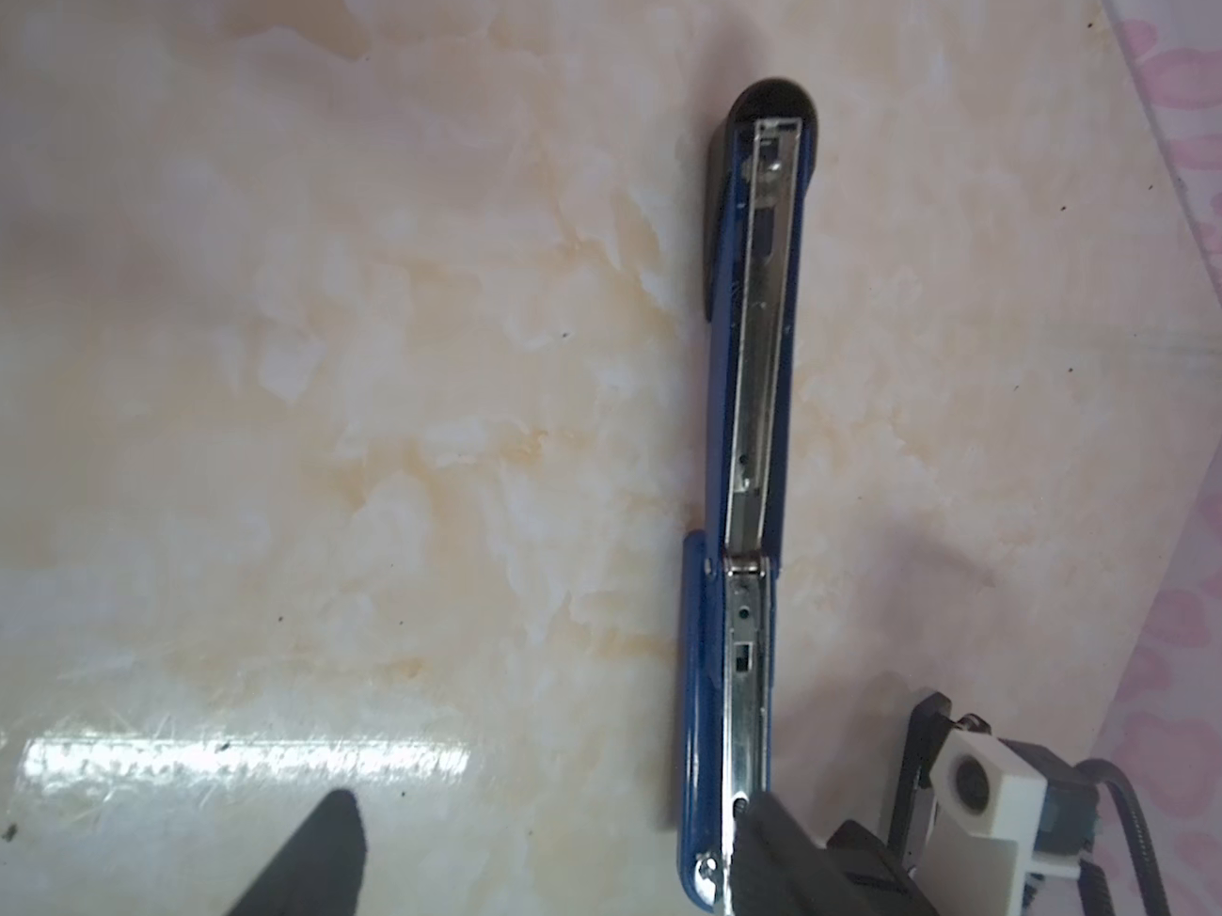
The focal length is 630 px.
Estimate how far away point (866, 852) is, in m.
0.29
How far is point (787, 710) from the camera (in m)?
0.31
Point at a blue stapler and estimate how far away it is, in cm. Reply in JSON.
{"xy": [759, 159], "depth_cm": 20.0}
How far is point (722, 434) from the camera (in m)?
0.22
